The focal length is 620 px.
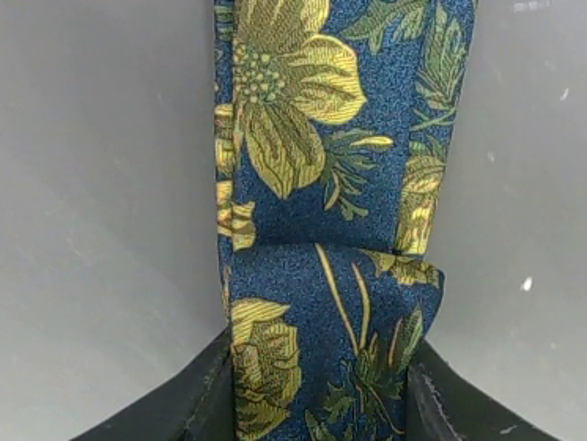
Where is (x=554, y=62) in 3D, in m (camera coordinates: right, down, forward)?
(0.053, -0.032, 0.123)

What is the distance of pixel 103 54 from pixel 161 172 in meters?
0.026

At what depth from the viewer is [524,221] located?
0.455 feet

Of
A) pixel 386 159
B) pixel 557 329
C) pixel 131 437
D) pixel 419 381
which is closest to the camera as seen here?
pixel 131 437

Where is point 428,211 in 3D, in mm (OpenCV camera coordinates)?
(29, -2, 130)

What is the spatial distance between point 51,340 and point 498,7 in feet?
0.411

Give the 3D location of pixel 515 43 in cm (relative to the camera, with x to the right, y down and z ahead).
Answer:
(4.4, -3.5, 12.2)

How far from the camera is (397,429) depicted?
0.117 m

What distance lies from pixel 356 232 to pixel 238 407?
0.043m

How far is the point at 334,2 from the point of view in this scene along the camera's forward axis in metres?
0.110

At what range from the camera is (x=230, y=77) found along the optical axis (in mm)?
118

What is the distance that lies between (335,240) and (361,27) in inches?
1.68

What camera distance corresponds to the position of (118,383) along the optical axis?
15.7 cm

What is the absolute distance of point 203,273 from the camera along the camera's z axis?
14.3 cm

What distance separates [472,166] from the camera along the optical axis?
13.3 cm

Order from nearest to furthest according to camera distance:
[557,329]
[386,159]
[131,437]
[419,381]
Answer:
[131,437] → [419,381] → [386,159] → [557,329]

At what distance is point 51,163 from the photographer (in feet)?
0.430

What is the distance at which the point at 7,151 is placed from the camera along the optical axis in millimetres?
130

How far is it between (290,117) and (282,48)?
1.3 centimetres

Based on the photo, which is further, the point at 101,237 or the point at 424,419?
the point at 101,237

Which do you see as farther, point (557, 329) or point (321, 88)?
point (557, 329)

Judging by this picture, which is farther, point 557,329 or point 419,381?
point 557,329

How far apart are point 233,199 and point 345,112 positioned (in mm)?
29
